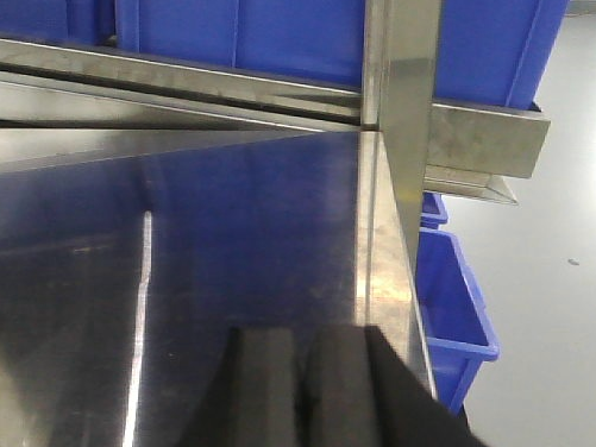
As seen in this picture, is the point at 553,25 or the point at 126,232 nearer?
the point at 126,232

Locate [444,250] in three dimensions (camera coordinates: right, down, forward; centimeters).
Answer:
(32.1, 5.9, 129.2)

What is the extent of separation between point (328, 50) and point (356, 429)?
51.6 centimetres

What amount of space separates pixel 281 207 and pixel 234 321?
0.441ft

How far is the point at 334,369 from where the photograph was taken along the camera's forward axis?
0.100m

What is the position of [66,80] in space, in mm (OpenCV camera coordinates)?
(-236, -147, 602)

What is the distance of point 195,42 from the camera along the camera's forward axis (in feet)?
1.888

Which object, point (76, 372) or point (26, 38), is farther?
point (26, 38)

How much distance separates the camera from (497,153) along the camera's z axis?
63.9cm

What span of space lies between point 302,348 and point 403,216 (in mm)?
306

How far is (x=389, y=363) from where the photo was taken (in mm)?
101

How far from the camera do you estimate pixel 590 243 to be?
6.897 ft

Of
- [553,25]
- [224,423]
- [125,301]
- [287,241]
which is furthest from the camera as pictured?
[553,25]

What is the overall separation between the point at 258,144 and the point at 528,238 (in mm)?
1819

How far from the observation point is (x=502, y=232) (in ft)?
7.145

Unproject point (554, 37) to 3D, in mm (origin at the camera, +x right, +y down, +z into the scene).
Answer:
(253, -184, 578)

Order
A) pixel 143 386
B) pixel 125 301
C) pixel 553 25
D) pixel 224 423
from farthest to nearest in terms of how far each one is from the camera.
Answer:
1. pixel 553 25
2. pixel 125 301
3. pixel 143 386
4. pixel 224 423

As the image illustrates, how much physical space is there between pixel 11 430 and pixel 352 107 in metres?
0.415

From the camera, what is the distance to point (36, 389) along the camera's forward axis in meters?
0.275

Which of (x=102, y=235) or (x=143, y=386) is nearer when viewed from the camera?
(x=143, y=386)

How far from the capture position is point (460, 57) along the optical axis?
0.600m

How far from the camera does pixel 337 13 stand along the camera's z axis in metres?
0.547

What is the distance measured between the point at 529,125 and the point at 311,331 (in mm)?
414
